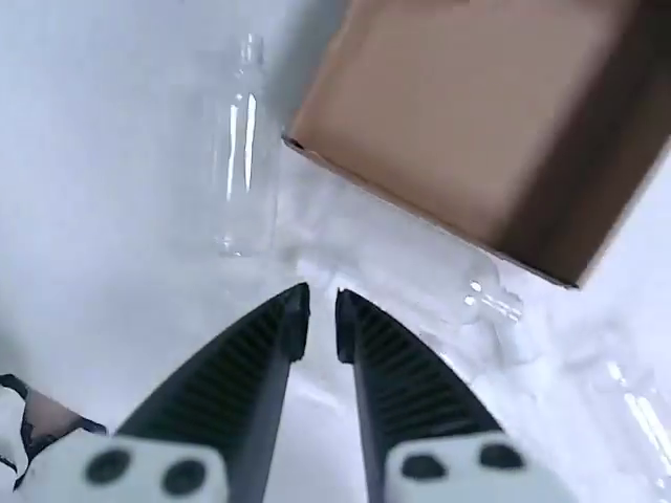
**Can you tell how far the cardboard box at 493,116 is from the camera? (in centimetres)**
26.4 cm

**Next: depth of the surface at 468,366 minus depth of the surface at 362,323. (in centimetres)**
15.6 cm

**What's the camera depth reading for the table at 105,262? (in centimetres)**
27.2 cm

